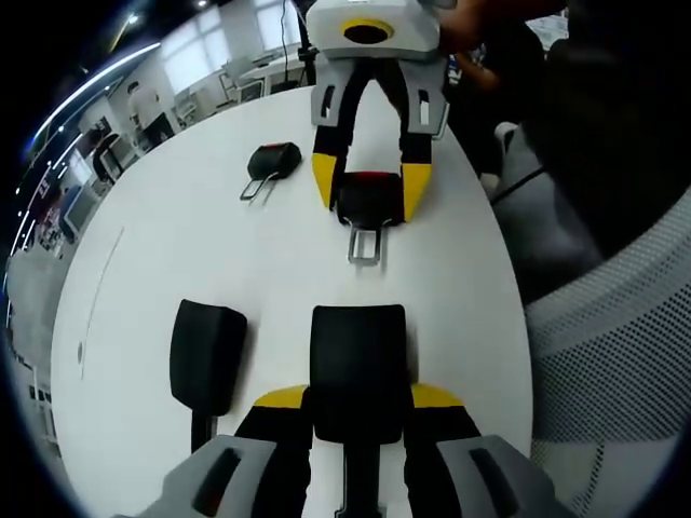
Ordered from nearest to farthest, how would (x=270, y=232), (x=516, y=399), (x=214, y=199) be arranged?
(x=516, y=399), (x=270, y=232), (x=214, y=199)

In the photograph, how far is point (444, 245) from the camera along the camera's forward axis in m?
0.167

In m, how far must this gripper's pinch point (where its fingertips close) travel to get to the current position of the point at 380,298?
0.057

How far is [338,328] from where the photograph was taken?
113mm

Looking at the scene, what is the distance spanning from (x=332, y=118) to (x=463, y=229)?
137 millimetres

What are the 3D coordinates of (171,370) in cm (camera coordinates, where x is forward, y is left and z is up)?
(10.7, 12.5, -6.6)

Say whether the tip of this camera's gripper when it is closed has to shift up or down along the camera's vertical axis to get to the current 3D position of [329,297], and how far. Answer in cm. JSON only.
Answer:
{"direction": "up", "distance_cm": 4.3}

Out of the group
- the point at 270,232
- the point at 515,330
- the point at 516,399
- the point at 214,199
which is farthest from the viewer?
the point at 214,199

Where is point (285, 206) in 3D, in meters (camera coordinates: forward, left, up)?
(0.200, 0.065, 0.063)

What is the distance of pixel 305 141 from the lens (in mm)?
258

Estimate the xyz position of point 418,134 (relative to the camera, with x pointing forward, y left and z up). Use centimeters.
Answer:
(13.3, -4.4, 9.7)

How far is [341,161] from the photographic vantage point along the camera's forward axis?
16.3cm

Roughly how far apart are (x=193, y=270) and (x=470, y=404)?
9.78 inches

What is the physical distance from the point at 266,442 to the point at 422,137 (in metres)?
0.185

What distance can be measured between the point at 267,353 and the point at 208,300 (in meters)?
0.073

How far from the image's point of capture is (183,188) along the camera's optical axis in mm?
251

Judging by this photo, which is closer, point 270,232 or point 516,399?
point 516,399

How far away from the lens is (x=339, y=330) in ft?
0.368

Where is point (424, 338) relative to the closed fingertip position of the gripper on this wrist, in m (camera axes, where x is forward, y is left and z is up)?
(0.021, -0.041, 0.018)

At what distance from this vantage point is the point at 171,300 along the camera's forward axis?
16.4 cm

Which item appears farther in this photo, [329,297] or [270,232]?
[270,232]

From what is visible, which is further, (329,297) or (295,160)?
(295,160)

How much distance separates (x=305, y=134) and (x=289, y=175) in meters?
0.100

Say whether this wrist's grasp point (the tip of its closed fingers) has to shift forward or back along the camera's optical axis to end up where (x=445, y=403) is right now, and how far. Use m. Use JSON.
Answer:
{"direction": "back", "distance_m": 0.039}

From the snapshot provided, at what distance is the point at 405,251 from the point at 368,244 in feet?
0.093

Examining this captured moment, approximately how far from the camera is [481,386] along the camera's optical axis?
0.117 meters

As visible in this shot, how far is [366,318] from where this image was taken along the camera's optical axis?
0.371ft
